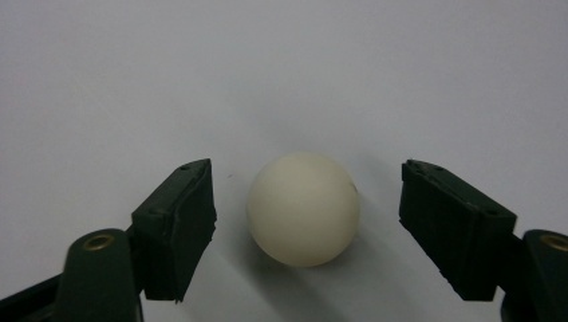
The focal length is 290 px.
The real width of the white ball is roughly 38 millimeters.
